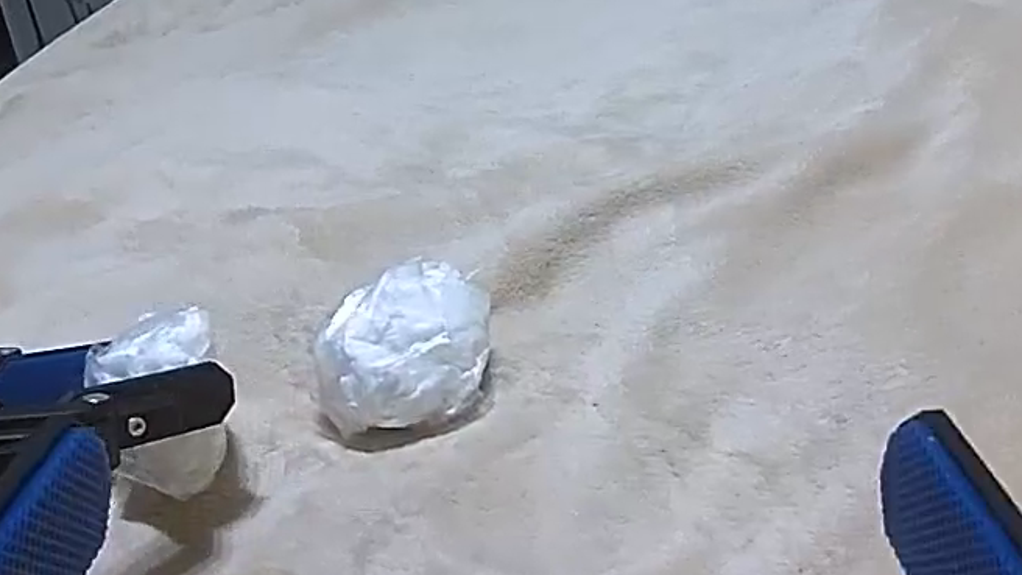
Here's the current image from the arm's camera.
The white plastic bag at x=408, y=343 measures 0.057 metres across.
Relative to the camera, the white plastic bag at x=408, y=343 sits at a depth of 0.299 metres.
